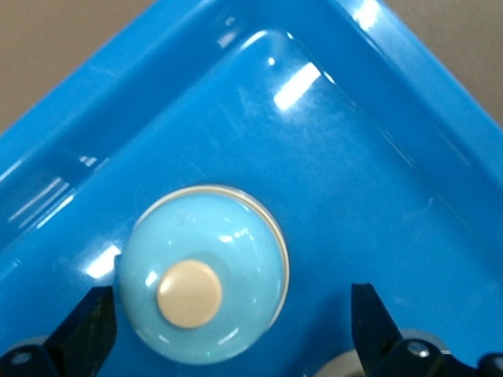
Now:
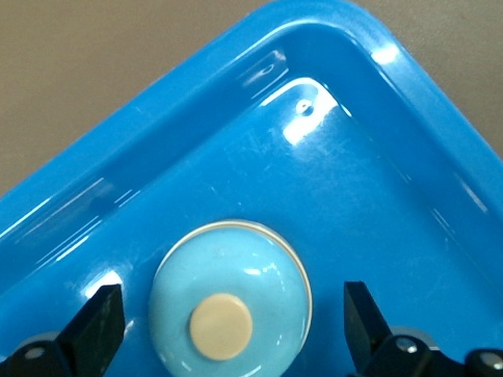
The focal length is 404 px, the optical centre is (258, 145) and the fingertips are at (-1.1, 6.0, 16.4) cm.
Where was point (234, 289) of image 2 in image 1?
[202, 255]
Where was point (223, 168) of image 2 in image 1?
[192, 131]
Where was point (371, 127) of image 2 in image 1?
[345, 80]
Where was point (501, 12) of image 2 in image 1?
out of view
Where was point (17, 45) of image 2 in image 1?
out of view
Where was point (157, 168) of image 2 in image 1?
[123, 134]
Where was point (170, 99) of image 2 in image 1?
[126, 58]
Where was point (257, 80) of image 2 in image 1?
[218, 35]
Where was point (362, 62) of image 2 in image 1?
[329, 11]
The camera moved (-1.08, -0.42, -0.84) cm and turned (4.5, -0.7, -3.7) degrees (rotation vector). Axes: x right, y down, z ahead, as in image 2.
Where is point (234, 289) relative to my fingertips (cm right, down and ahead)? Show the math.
In image 1: (202, 255)
Lens distortion: small
Corrected for the turn = (202, 255) rotated by (-4.5, 0.7, 3.7) degrees = (198, 286)
Parallax in x = 198 − 234 = -36 px
Pixels from centre = 198 − 258 = -60 px
Depth = (focal length × move right − pixels from centre × move ahead) ÷ parallax = (404 × (-1.08) − (-60) × (-0.84)) ÷ (-36) = (-436.32 − 50.4) ÷ (-36) = -486.72 ÷ (-36) = 13.5 cm
Right of the camera = (x − centre x) × depth ÷ focal length = (234 − 258) × 13.5 ÷ 404 = -0.8 cm
Down from the camera = (y − centre y) × depth ÷ focal length = (289 − 145) × 13.5 ÷ 404 = 4.8 cm
From the fingertips = (right, down, depth) − fingertips = (-0.8, 4.8, 13.5) − (-1.1, 6.0, 16.4) = (0.3, -1.2, -2.9) cm
Between the fingers? maybe
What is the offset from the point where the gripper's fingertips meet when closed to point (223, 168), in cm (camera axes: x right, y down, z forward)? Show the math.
In image 1: (192, 131)
Lens distortion: small
Corrected for the turn = (192, 131) rotated by (-4.5, 0.7, 3.7) degrees = (197, 159)
Parallax in x = 197 − 223 = -26 px
Pixels from centre = 197 − 258 = -61 px
Depth = (focal length × move right − pixels from centre × move ahead) ÷ parallax = (404 × (-1.08) − (-61) × (-0.84)) ÷ (-26) = (-436.32 − 51.24) ÷ (-26) = -487.56 ÷ (-26) = 18.8 cm
Right of the camera = (x − centre x) × depth ÷ focal length = (223 − 258) × 18.8 ÷ 404 = -1.6 cm
Down from the camera = (y − centre y) × depth ÷ focal length = (168 − 145) × 18.8 ÷ 404 = 1.1 cm
From the fingertips = (right, down, depth) − fingertips = (-1.6, 1.1, 18.8) − (-1.1, 6.0, 16.4) = (-0.5, -4.9, 2.4) cm
Between the fingers? no
